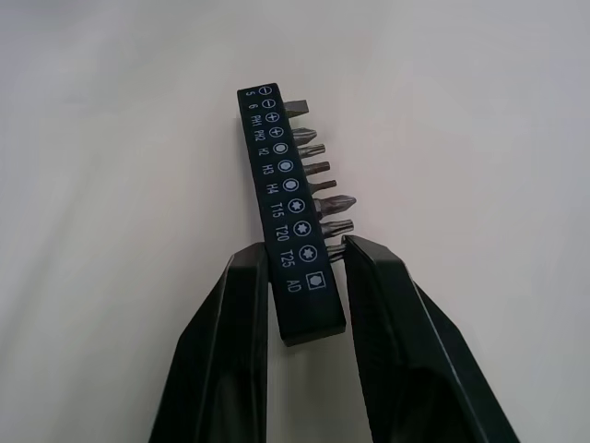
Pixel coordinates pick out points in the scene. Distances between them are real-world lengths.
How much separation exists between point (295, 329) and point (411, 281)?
0.031 metres

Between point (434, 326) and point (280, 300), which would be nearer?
point (434, 326)

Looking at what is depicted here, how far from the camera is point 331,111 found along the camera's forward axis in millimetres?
143

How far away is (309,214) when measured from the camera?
0.325 feet

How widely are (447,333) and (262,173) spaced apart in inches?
2.61

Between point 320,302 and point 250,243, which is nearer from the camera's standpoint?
point 320,302

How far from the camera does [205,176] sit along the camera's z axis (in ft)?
0.437

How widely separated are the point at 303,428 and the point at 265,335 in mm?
36

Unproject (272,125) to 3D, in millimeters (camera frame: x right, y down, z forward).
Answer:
(-6, -31, 116)

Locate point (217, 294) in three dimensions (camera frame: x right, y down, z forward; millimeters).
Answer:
(-14, 14, 70)

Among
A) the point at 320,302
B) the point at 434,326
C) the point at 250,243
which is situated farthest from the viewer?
the point at 250,243

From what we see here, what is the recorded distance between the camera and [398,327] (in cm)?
6.2

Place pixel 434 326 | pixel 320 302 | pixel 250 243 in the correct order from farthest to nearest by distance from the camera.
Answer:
pixel 250 243, pixel 320 302, pixel 434 326

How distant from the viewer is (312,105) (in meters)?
0.145

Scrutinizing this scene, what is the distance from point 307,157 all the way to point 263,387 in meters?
0.092

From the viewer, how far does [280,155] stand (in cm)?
10.9

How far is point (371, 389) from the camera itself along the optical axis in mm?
73

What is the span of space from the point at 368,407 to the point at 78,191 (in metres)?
0.123

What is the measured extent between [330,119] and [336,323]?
0.084 metres

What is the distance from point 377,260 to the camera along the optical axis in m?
0.075

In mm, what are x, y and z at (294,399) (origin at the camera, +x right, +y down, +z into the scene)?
(1, 45, 93)

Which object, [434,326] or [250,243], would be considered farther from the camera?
[250,243]

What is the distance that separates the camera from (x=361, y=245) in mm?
85
